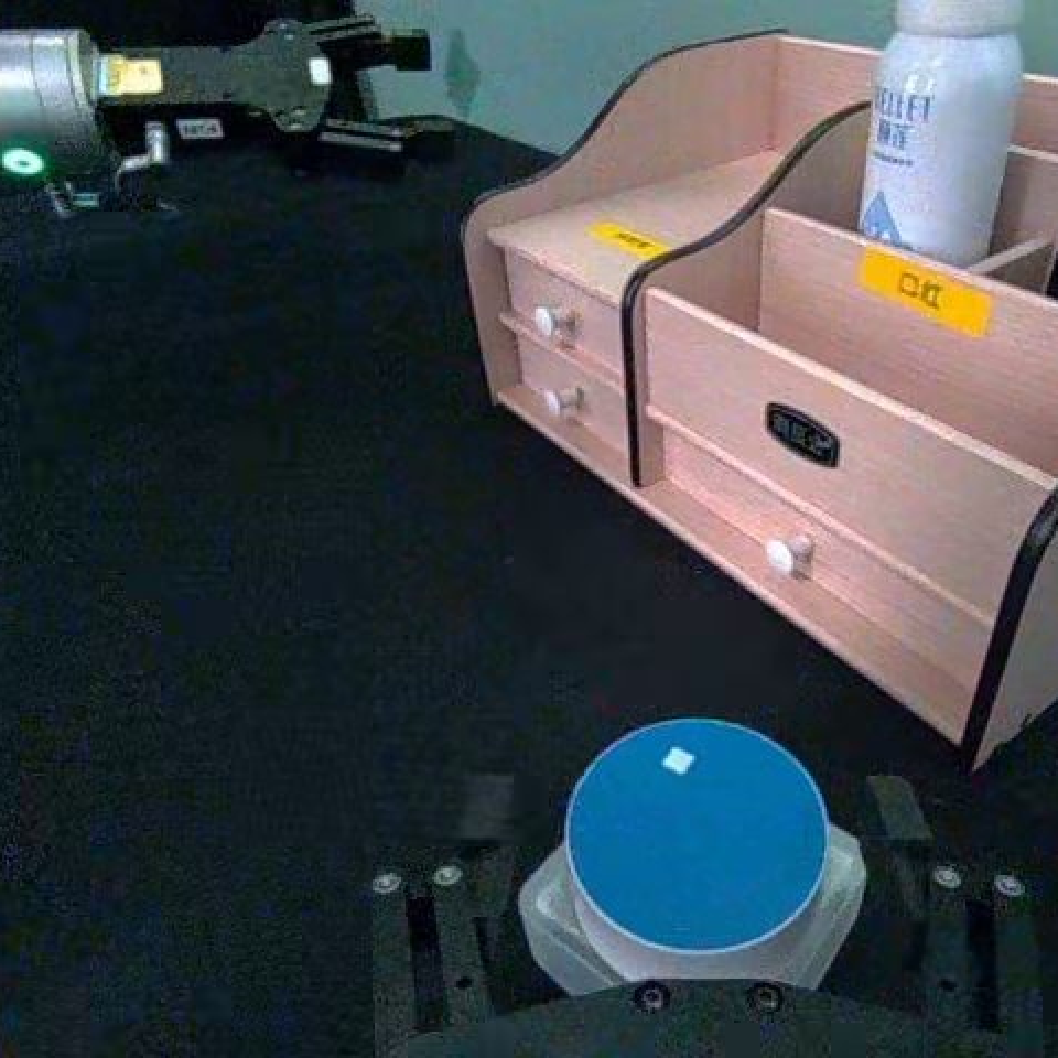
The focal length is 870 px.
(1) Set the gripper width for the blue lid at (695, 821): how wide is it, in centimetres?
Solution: 5.2cm
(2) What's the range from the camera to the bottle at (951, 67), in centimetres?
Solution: 25.1cm
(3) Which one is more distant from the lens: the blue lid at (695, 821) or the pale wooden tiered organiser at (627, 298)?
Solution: the pale wooden tiered organiser
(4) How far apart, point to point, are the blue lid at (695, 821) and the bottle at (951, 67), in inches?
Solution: 8.8in
